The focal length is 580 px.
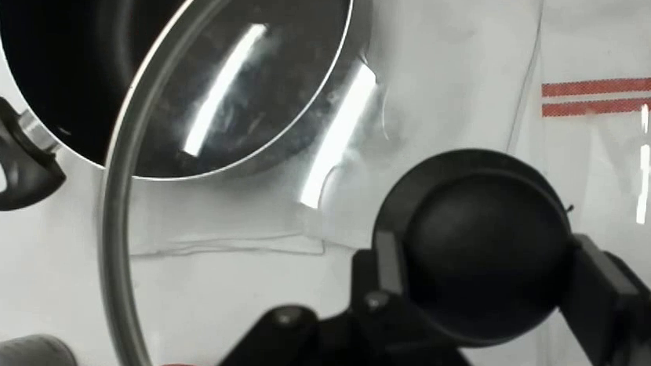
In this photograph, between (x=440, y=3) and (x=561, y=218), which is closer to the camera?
(x=561, y=218)

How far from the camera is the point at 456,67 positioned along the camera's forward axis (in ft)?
1.42

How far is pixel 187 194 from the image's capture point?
48.5 cm

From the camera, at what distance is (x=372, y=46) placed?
0.45 meters

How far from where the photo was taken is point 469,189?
0.510 ft

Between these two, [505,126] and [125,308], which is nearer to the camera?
[125,308]

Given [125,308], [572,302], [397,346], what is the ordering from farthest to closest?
1. [125,308]
2. [572,302]
3. [397,346]

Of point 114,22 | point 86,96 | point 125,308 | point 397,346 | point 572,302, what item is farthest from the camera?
point 114,22

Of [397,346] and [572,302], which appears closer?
[397,346]

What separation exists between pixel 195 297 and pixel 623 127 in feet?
1.18

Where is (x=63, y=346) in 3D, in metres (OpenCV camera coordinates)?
(-0.224, 0.141, 0.513)

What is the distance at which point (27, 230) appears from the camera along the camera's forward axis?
52.5cm

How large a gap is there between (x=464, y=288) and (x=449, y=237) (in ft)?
0.05

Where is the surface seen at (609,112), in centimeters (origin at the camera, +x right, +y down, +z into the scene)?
(20.7, -5.2, 40.5)

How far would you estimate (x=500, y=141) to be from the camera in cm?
42.5

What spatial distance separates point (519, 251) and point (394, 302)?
0.156ft

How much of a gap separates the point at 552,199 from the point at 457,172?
28 mm

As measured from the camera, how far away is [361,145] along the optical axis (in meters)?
0.45

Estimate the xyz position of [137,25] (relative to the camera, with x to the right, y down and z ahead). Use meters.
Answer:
(-0.154, -0.130, 0.498)

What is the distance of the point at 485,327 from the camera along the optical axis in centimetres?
15.2

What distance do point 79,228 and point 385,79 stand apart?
0.29m

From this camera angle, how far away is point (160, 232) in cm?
49.1

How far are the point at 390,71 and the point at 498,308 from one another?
1.041ft
